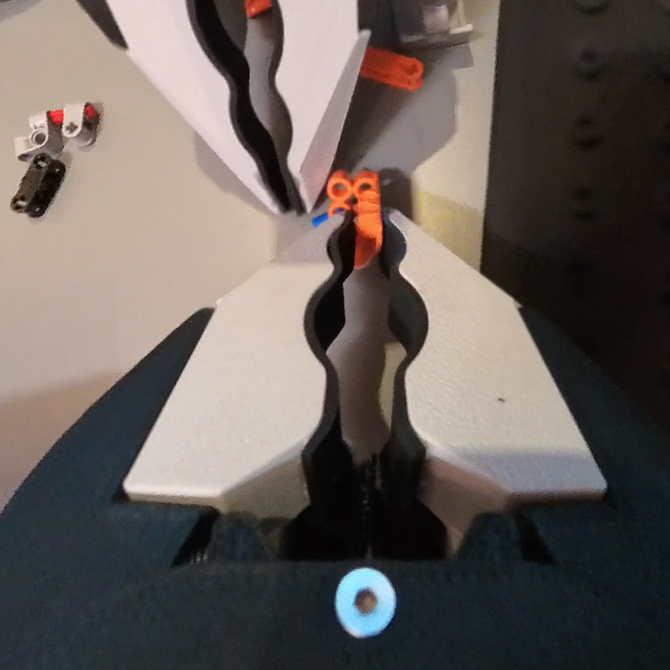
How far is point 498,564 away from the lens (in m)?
0.055

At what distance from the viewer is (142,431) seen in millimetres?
76

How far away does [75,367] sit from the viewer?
17.8 centimetres

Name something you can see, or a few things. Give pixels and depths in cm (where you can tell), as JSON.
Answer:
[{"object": "black connector", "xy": [37, 186], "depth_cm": 17.5}, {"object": "short blue pin", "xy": [320, 219]}]

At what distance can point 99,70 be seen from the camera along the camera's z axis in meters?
0.182

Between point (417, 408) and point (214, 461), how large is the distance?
0.098ft

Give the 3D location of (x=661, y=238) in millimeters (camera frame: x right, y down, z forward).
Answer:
(89, -27, 124)

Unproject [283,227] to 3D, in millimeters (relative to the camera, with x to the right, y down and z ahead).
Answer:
(-17, -38, 166)

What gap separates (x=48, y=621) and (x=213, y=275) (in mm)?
123

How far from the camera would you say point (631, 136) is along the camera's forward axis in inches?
4.96

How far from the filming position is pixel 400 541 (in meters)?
0.154

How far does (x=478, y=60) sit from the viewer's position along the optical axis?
154 mm

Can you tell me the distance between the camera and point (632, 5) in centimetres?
12.6
